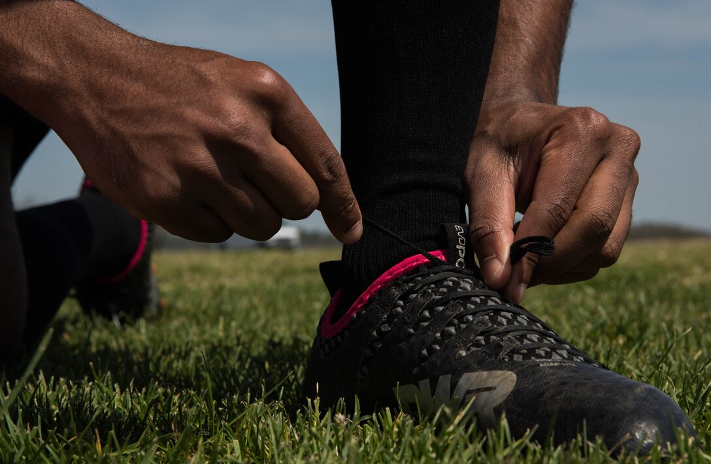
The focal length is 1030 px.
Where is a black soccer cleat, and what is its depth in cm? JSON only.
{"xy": [476, 358], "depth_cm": 65.8}
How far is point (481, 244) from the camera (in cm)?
72.1
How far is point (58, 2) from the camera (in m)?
0.622
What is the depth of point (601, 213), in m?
0.710
